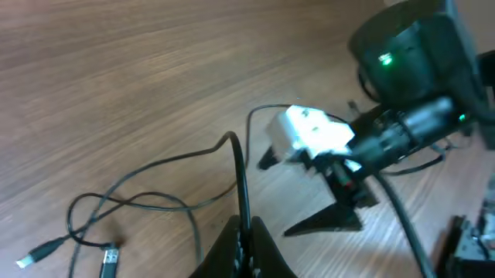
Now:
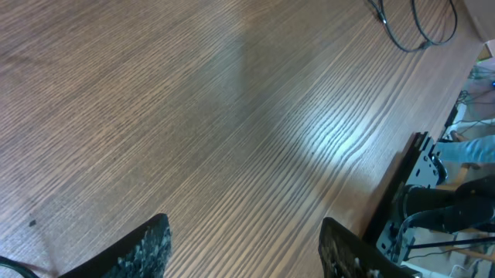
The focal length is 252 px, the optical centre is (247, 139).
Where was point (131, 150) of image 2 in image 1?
[266, 189]
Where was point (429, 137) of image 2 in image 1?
[468, 221]
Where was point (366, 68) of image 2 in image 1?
[408, 158]
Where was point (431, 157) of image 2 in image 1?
[473, 237]
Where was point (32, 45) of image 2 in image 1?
[223, 119]
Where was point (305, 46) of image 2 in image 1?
hidden
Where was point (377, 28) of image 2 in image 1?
hidden
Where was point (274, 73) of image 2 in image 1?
hidden
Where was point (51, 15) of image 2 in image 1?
[233, 105]
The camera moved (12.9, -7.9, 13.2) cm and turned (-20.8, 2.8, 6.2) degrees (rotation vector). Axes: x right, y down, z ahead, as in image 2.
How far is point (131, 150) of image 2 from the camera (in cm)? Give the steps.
Match in image 1: (266, 189)
Lens distortion: small
With the camera's turn undone = (266, 189) rotated by (20.8, -2.8, -6.2) degrees = (254, 95)
Parallax in x = 254 - 131 = 123 px
Pixels from centre = 254 - 247 = 7 px
Depth = (focal length * move right - pixels from centre * move ahead) / parallax = (252 * 12.9 - 7 * 13.2) / 123 = (3250.8 - 92.4) / 123 = 3158.4 / 123 = 25.7 cm
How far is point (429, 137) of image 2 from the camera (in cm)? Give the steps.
Match in image 1: (468, 221)
Lens distortion: small
With the camera's turn undone = (468, 221) rotated by (20.8, -2.8, -6.2) degrees = (443, 104)
Parallax in y = 104 - 137 = -33 px
Pixels from centre = 104 - 139 = -35 px
Depth = (focal length * move down - pixels from centre * move ahead) / parallax = (252 * (-7.9) - (-35) * 13.2) / (-33) = (-1990.8 - (-462)) / (-33) = -1528.8 / (-33) = 46.3 cm
